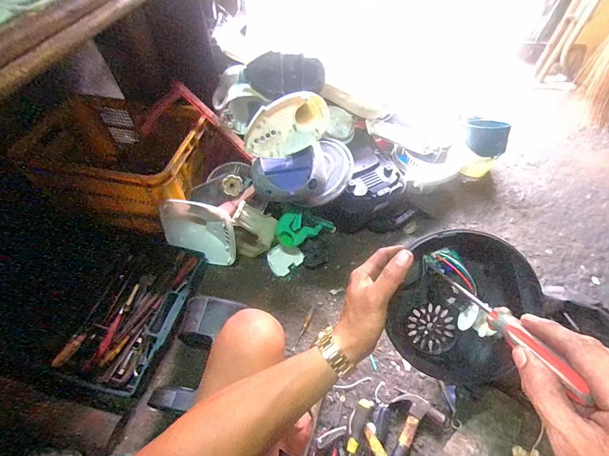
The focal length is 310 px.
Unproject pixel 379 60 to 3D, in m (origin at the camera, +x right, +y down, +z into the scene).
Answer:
(0.388, -0.865, 1.575)

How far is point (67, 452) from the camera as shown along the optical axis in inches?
26.97

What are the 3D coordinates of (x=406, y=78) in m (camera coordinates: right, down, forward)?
(0.518, -0.757, 1.550)

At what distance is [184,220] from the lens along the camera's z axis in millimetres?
905

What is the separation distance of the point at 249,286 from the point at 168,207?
13.27 inches

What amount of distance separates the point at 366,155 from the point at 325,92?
230mm

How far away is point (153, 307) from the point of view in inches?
33.19

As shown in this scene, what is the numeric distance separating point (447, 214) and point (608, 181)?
63.6 cm

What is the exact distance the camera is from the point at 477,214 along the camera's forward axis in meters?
1.11

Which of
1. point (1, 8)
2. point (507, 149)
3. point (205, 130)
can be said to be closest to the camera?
point (1, 8)

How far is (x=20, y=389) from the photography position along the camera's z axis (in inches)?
27.94

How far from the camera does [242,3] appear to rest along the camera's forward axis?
4.059ft

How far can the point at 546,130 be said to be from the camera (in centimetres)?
134.9

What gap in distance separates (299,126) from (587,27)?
142.8 centimetres

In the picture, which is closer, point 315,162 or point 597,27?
point 315,162

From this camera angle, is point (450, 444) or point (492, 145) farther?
point (492, 145)

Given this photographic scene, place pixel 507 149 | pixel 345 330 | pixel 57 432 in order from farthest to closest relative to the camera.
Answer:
pixel 507 149
pixel 57 432
pixel 345 330

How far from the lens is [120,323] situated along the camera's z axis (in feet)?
2.62

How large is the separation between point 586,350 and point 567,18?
1.81 m

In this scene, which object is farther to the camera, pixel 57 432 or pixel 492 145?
pixel 492 145

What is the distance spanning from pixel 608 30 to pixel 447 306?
64.73 inches

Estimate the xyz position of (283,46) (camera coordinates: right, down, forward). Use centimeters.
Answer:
(-9.8, -84.5, 141.9)

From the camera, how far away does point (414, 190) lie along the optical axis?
1.13 metres
